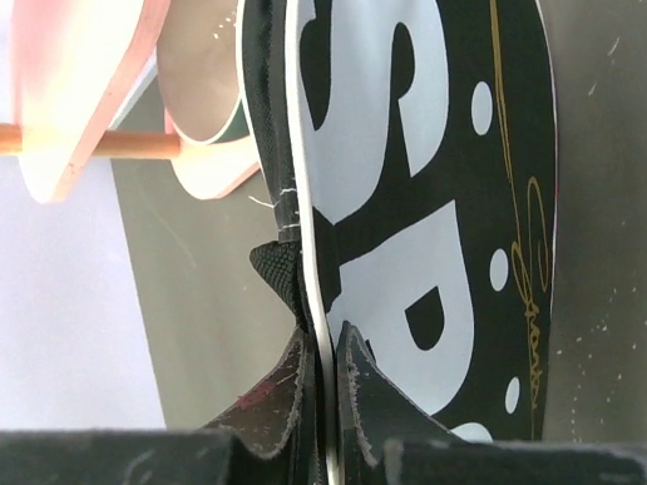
Distance from pixel (262, 219) to pixel (477, 402), in inches? Digits only.
=> 14.3
What's the depth of pixel (611, 68) in this frame, in inches? Digits only.
=> 10.5
Answer this for the image: pixel (477, 402) closer to the camera than the bag @ (425, 151)? Write 1 for yes and 0 for no.
=> 0
What's the depth of pixel (240, 191) in this frame, in inches? Digits only.
=> 22.4
Give the depth of pixel (34, 341) relative to the camera. [inches] Digits only.
=> 30.7
Check the photo: how much farther is pixel (643, 424) than pixel (404, 166), in inches? Digits only.
=> 3.5
depth from camera for pixel (262, 219)
[inches] Digits only.
=> 21.3
